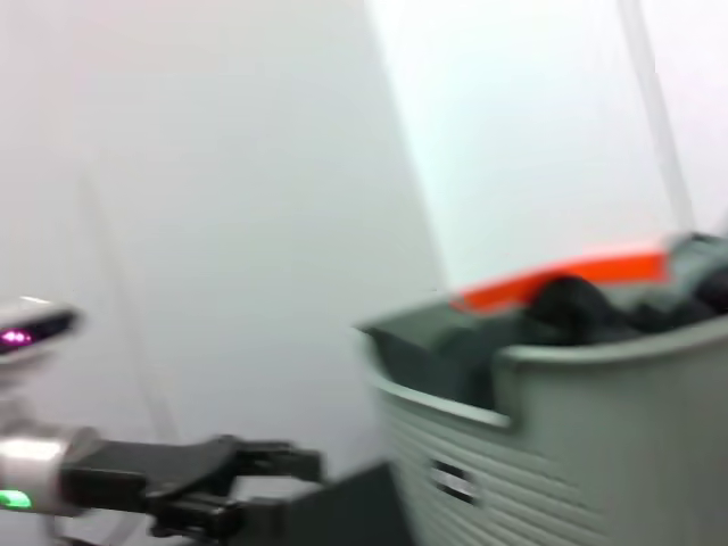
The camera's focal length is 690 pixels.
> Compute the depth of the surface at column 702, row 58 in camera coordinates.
~51.1 centimeters
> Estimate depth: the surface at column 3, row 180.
~72.9 centimeters
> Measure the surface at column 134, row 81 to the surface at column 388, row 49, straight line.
~31.0 centimeters
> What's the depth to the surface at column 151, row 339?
~77.0 centimeters
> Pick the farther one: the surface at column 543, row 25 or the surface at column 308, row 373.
the surface at column 308, row 373
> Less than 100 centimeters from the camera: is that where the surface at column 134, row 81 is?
yep
